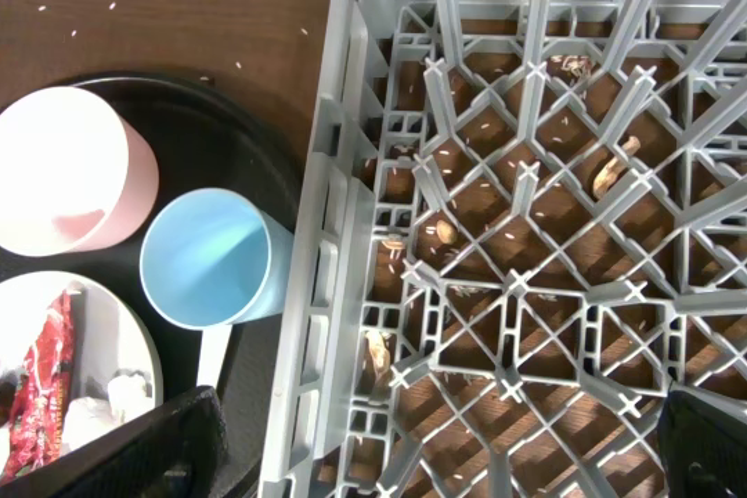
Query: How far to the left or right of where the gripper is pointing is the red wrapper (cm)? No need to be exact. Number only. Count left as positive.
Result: 28
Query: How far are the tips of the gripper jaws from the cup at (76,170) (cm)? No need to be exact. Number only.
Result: 39
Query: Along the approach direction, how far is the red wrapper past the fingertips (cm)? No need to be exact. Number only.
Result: 17
